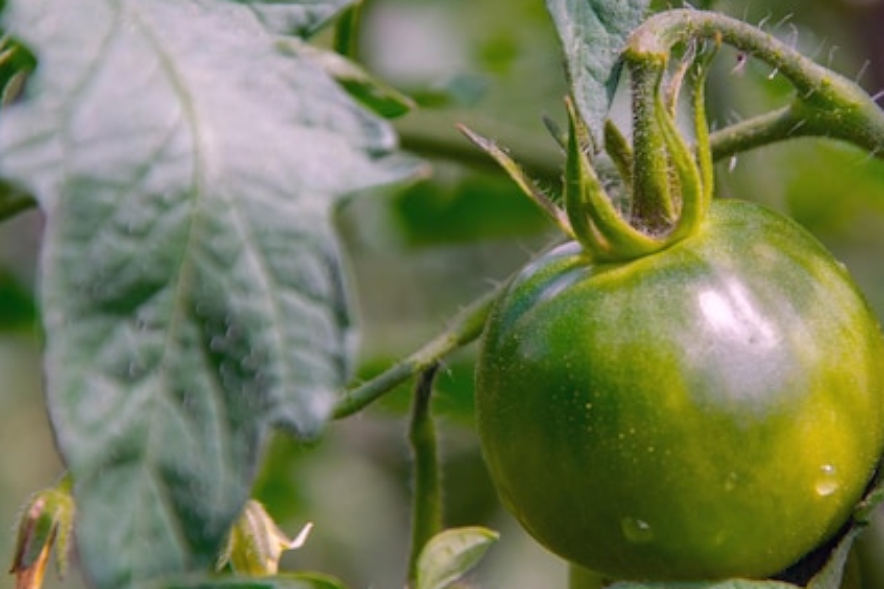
Distance of pixel 569,519 from the lens?
Answer: Close to 302mm.
Give the depth of the tomato plant branch @ 853,126 relative to the camera.
Answer: 319mm.
Estimate depth: the green tomato @ 686,402.
Answer: About 295mm.
